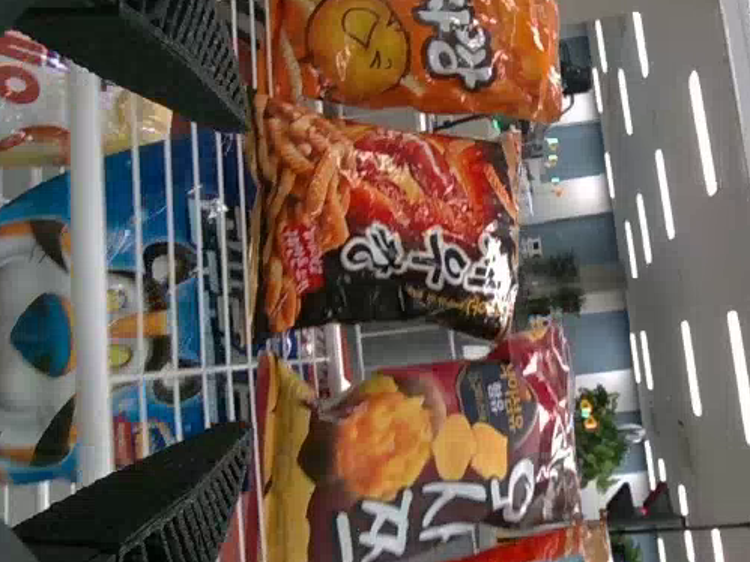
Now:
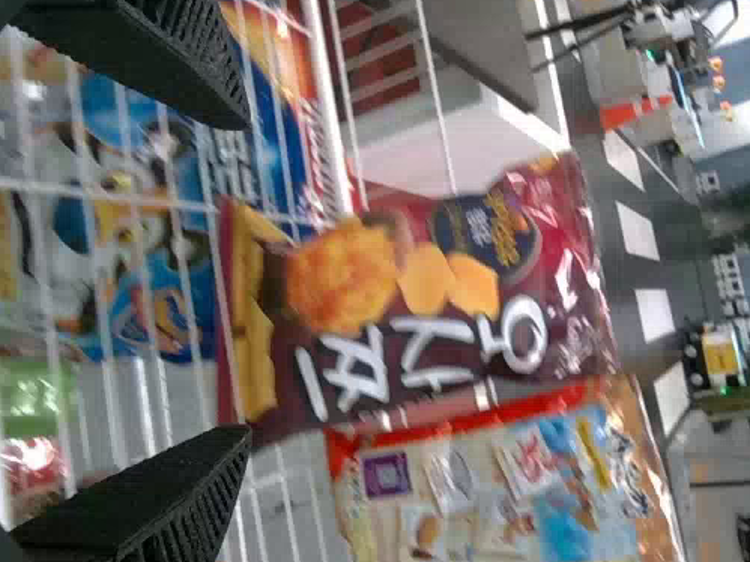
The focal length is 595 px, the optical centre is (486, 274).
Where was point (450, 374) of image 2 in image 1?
[459, 528]
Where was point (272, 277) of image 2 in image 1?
[319, 442]
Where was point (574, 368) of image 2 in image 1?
[547, 513]
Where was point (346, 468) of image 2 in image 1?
out of view
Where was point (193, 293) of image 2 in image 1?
[183, 428]
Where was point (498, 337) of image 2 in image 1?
[504, 496]
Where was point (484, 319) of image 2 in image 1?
[496, 481]
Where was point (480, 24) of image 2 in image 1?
hidden
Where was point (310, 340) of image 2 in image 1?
[351, 505]
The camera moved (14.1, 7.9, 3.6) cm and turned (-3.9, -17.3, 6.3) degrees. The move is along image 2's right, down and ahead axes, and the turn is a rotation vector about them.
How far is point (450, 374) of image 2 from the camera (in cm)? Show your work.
In image 1: (459, 528)
Lens distortion: small
Without the rotation = (459, 528) rotated by (3.9, 17.3, -6.3) degrees = (667, 482)
Parallax in x = 667 − 450 = 217 px
Pixels from centre = 667 − 486 = 181 px
Depth = (focal length × move right − pixels from centre × move ahead) ÷ parallax = (595 × 14.1 − 181 × 3.6) ÷ 217 = (8389.5 − 651.6) ÷ 217 = 7737.9 ÷ 217 = 35.7 cm
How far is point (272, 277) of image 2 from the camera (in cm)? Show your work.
In image 1: (319, 442)
Lens distortion: small
Without the rotation = (319, 442) rotated by (3.9, 17.3, -6.3) degrees = (520, 401)
Parallax in x = 520 − 272 = 248 px
Pixels from centre = 520 − 486 = 34 px
Depth = (focal length × move right − pixels from centre × move ahead) ÷ parallax = (595 × 14.1 − 34 × 3.6) ÷ 248 = (8389.5 − 122.4) ÷ 248 = 8267.1 ÷ 248 = 33.3 cm
